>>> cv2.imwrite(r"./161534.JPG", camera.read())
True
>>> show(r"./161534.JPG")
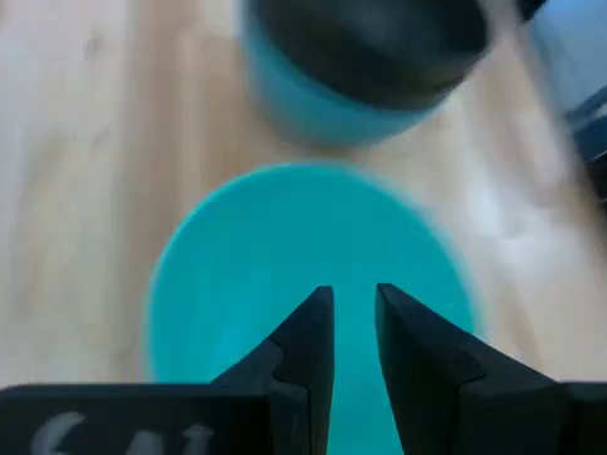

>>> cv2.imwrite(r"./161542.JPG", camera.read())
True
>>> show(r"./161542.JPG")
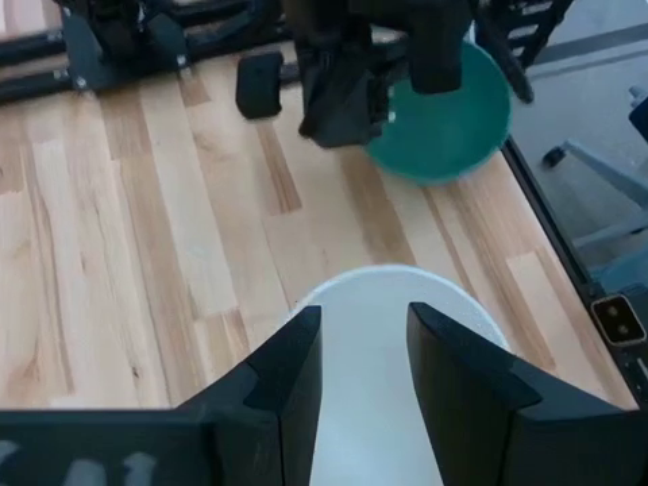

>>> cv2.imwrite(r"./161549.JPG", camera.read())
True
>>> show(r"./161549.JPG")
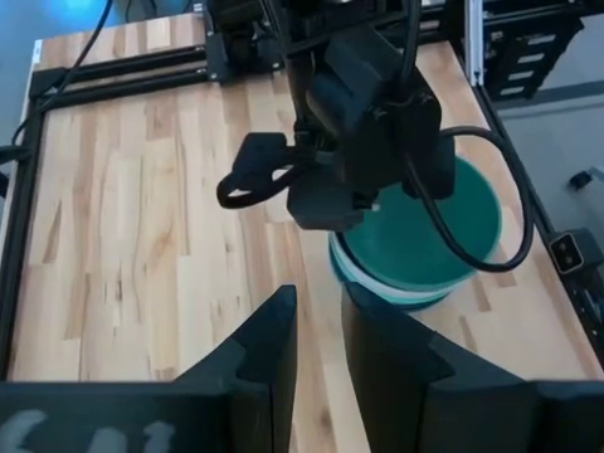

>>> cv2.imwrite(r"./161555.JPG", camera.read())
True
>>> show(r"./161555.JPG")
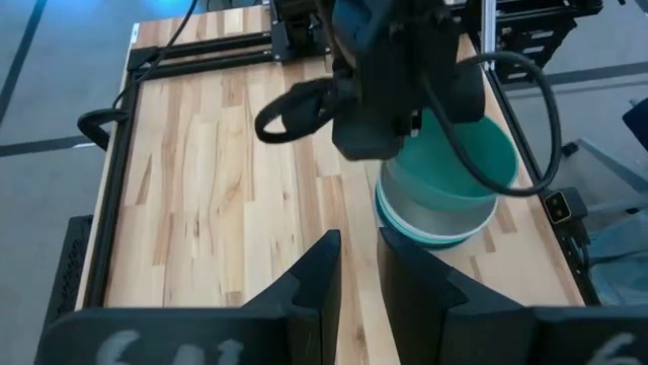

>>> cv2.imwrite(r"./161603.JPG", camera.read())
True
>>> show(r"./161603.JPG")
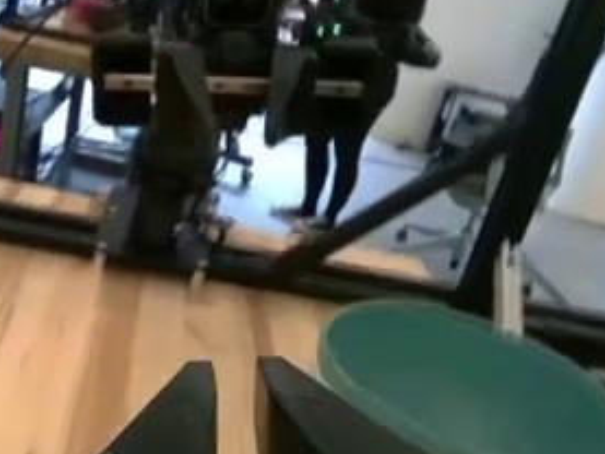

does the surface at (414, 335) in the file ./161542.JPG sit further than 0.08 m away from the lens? yep
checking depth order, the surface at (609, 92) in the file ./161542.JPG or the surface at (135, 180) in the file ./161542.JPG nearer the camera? Going with the surface at (135, 180) in the file ./161542.JPG.
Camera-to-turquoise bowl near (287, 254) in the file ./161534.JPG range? I'd estimate 0.232 m.
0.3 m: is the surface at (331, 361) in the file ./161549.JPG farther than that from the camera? yep
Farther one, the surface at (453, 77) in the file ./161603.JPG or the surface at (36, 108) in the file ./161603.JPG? The surface at (453, 77) in the file ./161603.JPG is the farther one.
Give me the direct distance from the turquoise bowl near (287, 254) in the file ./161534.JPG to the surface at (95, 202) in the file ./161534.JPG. Approximately 0.115 m.
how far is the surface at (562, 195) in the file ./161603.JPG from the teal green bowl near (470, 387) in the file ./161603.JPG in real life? It's about 4.621 m.
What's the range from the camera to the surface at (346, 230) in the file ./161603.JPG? 0.781 m, roughly.
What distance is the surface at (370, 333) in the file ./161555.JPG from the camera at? Close to 0.474 m.
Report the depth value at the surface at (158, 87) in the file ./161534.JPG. It's about 0.283 m away.
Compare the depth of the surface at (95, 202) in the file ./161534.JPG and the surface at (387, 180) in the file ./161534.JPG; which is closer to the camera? The closer one is the surface at (95, 202) in the file ./161534.JPG.
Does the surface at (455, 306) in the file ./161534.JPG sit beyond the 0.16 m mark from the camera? yep
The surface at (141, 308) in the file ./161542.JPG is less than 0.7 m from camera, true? yep
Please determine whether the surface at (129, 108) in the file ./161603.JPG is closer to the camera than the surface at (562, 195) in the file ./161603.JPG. yep
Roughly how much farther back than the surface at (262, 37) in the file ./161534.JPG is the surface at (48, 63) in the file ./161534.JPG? By about 0.045 m.
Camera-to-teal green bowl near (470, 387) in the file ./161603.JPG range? Its depth is about 0.425 m.
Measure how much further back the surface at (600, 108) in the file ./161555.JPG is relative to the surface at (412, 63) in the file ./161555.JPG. My estimate is 1.375 m.
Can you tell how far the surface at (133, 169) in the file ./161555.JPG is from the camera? The camera is 0.623 m from the surface at (133, 169) in the file ./161555.JPG.
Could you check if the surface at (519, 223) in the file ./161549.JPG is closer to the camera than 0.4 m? nope
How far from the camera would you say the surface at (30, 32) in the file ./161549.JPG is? It's 2.106 m away.
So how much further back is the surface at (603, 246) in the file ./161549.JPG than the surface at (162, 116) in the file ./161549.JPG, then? About 0.738 m.
